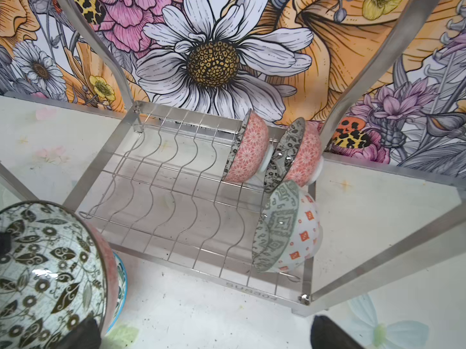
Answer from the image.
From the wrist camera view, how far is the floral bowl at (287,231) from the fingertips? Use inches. 6.8 inches.
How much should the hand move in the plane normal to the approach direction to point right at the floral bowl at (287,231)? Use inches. Right 3.7 inches; down 1.7 inches.
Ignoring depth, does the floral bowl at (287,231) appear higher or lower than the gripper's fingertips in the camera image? Higher.
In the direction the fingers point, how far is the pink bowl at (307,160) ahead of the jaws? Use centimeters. 22.6 centimeters.
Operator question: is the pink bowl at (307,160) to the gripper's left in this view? No.
